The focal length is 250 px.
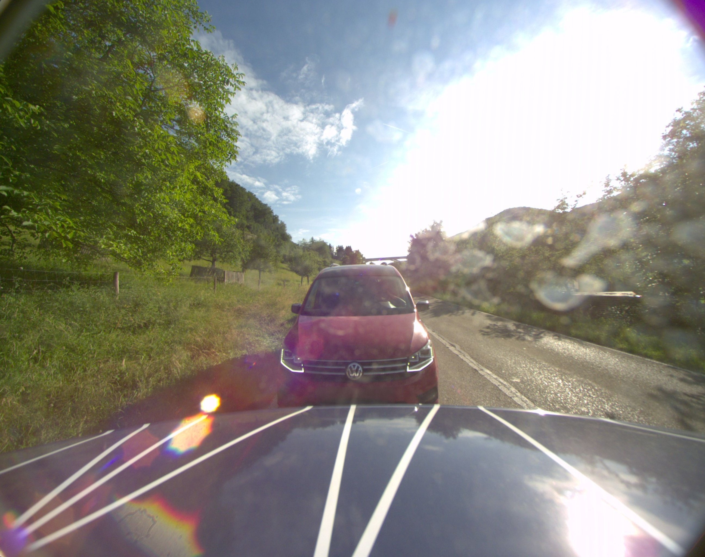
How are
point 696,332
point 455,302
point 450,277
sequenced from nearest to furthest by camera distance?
point 696,332 → point 455,302 → point 450,277

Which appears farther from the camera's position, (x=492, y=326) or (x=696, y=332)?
(x=492, y=326)

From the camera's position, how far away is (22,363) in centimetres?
341

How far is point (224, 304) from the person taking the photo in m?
8.58

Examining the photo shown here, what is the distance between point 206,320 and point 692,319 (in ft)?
38.0

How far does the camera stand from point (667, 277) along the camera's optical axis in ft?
17.3

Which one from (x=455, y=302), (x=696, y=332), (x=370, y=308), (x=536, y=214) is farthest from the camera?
(x=536, y=214)

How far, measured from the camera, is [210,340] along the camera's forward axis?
5642 mm

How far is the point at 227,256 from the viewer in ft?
56.3

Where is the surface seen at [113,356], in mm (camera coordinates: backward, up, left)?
(-3886, -1183, 3777)

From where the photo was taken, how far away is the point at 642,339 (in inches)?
243

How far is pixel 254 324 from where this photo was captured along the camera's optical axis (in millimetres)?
8137

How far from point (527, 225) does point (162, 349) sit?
2093 centimetres

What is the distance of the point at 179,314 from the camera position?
6.77m

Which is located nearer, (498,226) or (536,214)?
(536,214)

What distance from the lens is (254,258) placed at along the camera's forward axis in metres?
23.6

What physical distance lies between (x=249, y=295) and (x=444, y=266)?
18.5 m

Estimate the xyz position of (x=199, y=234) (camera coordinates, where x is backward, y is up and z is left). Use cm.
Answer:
(-933, 178, 581)

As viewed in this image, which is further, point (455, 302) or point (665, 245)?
point (455, 302)

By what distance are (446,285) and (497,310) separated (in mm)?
14591

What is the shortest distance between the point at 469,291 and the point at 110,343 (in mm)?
16688

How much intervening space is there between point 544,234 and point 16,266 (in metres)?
26.7

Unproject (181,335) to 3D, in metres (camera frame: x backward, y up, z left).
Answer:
(-5.01, -1.10, 3.48)
